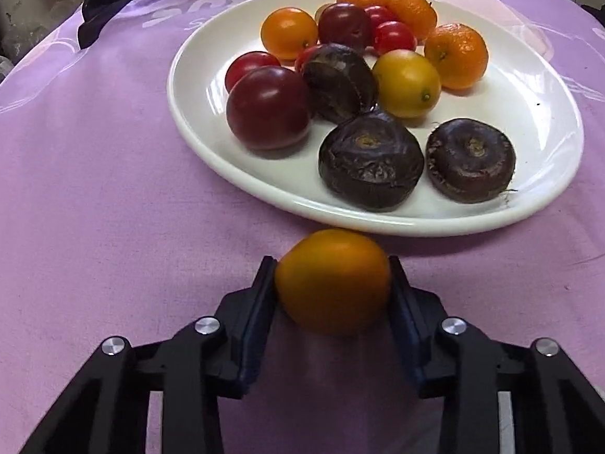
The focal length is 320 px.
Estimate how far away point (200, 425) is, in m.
0.05
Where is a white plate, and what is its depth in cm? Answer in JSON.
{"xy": [520, 96], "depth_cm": 19.2}
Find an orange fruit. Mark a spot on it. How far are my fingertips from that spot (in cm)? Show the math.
Where the fingertips would meet: pixel (329, 270), depth ≈ 13.1 cm
Orange fruit: pixel (335, 277), depth ≈ 9.4 cm
Forward = object depth - fingertip depth = 9.4 - 13.1 = -3.7 cm
Right of the fingertips ≈ 0.2 cm
Down from the fingertips ≈ -0.7 cm
Straight-line distance = √(forward² + right² + down²) = √((-3.7)² + 0.2² + (-0.7)²) = 3.8 cm
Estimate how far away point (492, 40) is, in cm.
22.1
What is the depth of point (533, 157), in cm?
15.3
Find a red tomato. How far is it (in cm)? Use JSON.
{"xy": [236, 65], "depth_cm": 15.7}
